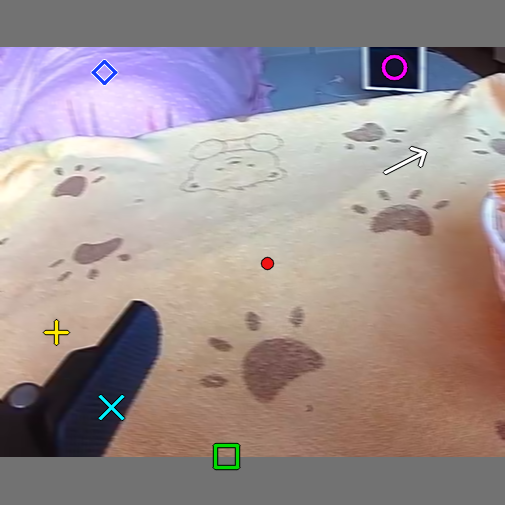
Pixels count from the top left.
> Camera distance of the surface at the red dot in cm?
30.1 centimetres
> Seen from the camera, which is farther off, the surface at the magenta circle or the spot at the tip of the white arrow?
The surface at the magenta circle
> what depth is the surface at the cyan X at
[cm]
8.2 centimetres
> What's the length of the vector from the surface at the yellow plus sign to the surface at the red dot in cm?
15.6 centimetres
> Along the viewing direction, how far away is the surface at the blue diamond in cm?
98.0 centimetres
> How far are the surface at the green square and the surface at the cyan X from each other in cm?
13.7 centimetres
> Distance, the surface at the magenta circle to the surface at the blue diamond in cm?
96.1 centimetres
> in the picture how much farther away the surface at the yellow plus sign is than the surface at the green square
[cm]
7.6 centimetres
